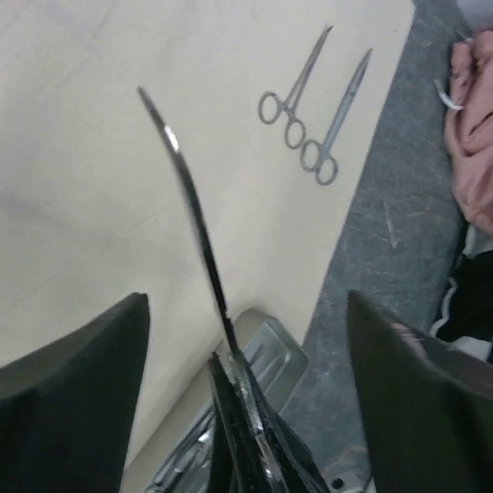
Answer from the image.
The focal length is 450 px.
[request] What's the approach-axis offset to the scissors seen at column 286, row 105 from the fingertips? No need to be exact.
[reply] About 28 cm
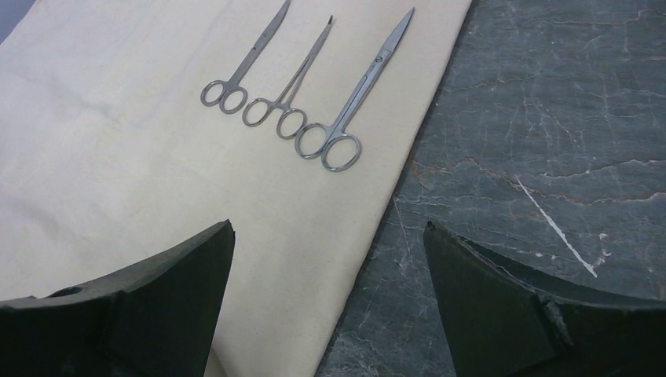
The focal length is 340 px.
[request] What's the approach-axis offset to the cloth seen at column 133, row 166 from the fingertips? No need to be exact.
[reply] About 13 cm
